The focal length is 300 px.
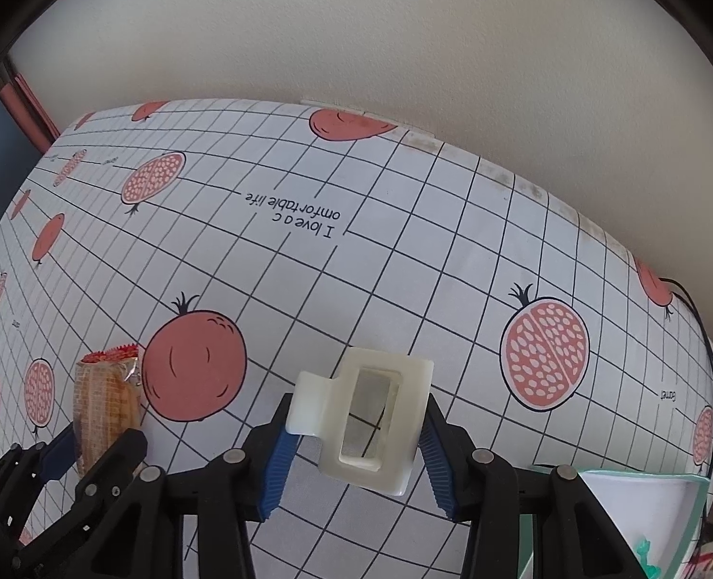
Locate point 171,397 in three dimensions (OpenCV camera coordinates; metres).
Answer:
(-0.107, 0.059, 0.137)

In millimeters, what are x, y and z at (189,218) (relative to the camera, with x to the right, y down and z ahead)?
(-121, -55, 186)

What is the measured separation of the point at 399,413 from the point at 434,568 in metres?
0.105

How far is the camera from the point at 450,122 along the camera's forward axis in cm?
26.2

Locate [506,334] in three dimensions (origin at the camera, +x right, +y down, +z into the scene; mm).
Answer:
(85, 24, 151)

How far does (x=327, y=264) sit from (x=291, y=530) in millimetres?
149

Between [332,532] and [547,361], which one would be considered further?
[547,361]

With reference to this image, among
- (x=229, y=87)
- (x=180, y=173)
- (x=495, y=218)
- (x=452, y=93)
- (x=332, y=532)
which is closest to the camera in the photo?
(x=332, y=532)

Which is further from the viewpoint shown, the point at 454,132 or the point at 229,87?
the point at 229,87

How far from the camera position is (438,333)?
15.2 cm

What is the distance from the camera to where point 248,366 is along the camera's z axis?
145 mm

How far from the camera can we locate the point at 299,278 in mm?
165

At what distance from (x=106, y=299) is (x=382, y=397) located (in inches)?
8.16

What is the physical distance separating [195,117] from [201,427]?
0.988ft

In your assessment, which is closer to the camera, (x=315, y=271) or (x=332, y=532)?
(x=332, y=532)

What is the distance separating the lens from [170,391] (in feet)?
0.452

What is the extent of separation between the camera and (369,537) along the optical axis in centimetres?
10.8

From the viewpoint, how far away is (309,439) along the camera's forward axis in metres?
0.129

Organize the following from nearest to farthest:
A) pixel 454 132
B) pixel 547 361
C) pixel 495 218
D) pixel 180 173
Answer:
pixel 547 361
pixel 495 218
pixel 180 173
pixel 454 132

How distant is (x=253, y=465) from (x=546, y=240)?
0.216 meters

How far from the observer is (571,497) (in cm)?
4.6

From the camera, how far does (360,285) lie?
0.535 ft

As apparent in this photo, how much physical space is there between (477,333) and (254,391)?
4.86 inches
